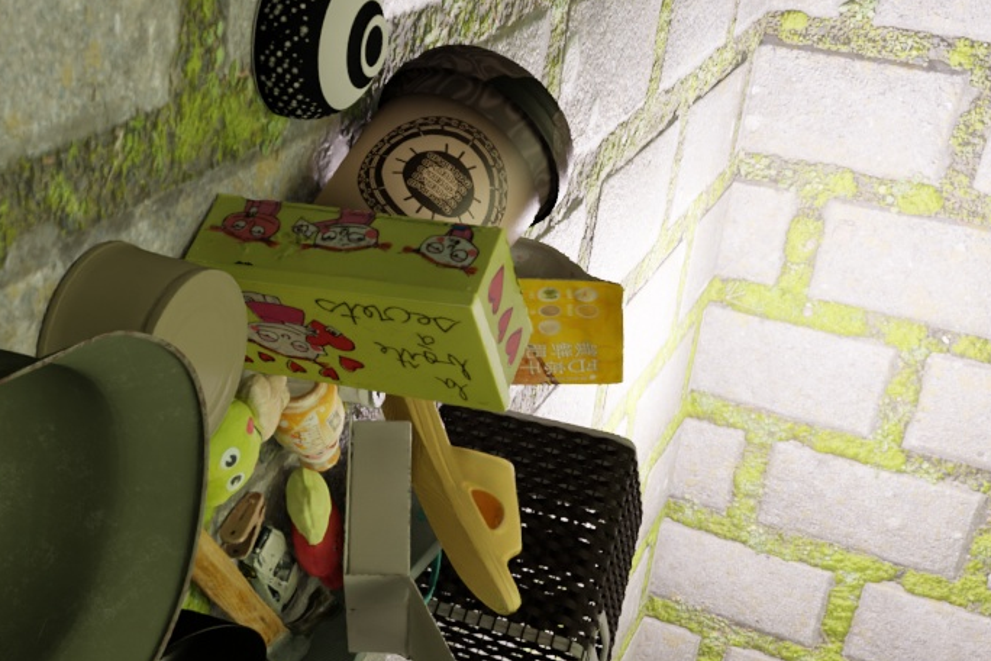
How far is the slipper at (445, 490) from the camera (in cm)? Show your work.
Opposite edges: (421, 399), (514, 612)
Real span across the line of sight ≈ 22.1 cm
Apparent span = √((514 - 421)² + (612 - 399)²) = 232 px
Focal length ≈ 1330 px
Distance from the camera = focal length × real span / apparent span = 1330 × 22.1 / 232 = 126.7 cm
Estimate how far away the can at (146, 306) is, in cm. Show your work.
Opposite edges: (55, 287), (243, 371)
Real span across the line of sight ≈ 12.9 cm
Apparent span = √((243 - 55)² + (371 - 287)²) = 206 px
Distance from the camera = focal length × real span / apparent span = 1330 × 12.9 / 206 = 83.3 cm
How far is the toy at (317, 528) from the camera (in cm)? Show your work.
Opposite edges: (309, 468), (328, 589)
Real span across the line of sight ≈ 10.8 cm
Apparent span = √((328 - 309)² + (589 - 468)²) = 122 px
Distance from the camera = focal length × real span / apparent span = 1330 × 10.8 / 122 = 117.7 cm
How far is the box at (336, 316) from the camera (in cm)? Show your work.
Opposite edges: (183, 257), (529, 314)
Real span across the line of sight ≈ 24.0 cm
Apparent span = √((529 - 183)² + (314 - 257)²) = 351 px
Distance from the camera = focal length × real span / apparent span = 1330 × 24.0 / 351 = 90.9 cm
